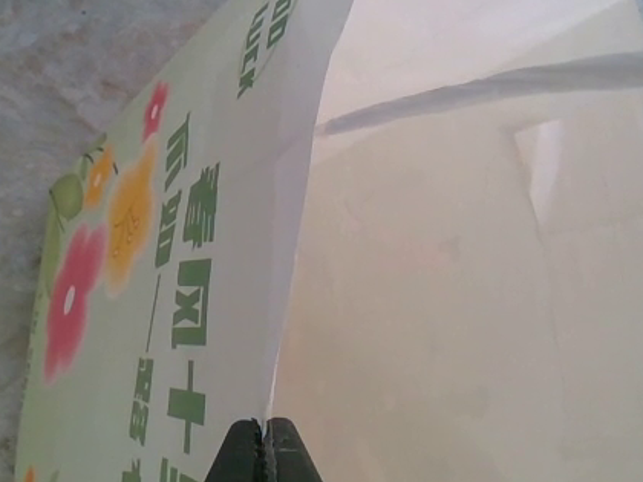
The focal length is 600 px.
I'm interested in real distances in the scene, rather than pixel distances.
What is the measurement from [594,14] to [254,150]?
0.112m

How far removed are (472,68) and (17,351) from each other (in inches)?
10.68

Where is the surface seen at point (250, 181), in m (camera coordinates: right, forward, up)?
(-0.010, 0.084, 0.008)

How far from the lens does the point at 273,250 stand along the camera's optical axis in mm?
74

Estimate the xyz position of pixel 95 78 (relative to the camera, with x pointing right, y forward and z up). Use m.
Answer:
(-0.150, 0.386, 0.108)

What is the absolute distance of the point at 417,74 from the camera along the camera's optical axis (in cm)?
17.0

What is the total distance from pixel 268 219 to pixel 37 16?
377mm

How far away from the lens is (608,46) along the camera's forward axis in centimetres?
16.2

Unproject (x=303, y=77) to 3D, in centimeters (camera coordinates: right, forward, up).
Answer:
(-0.2, 7.8, 2.1)

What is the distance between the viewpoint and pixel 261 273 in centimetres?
7.5

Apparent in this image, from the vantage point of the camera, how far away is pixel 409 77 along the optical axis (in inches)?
6.76

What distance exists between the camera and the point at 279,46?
8.6 cm

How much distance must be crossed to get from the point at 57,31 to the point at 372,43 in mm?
307

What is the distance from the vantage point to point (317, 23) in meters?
0.081

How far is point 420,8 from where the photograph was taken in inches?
5.45

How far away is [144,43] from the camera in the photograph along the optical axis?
418 mm
